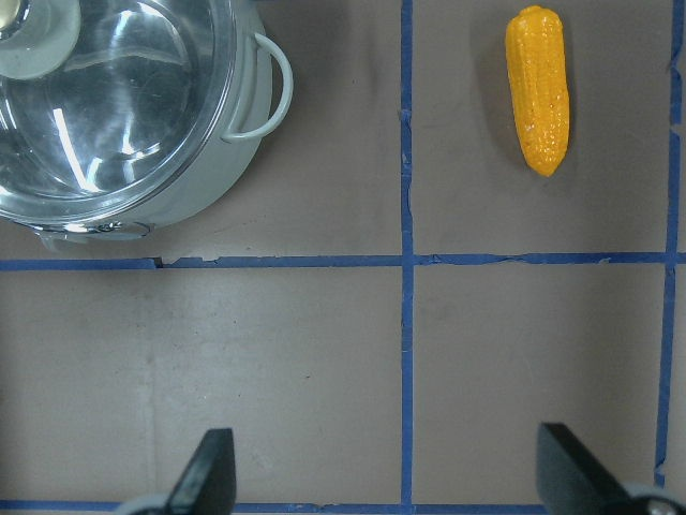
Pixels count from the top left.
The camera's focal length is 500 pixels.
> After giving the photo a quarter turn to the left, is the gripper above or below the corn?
below
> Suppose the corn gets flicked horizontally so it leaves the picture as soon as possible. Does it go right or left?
right
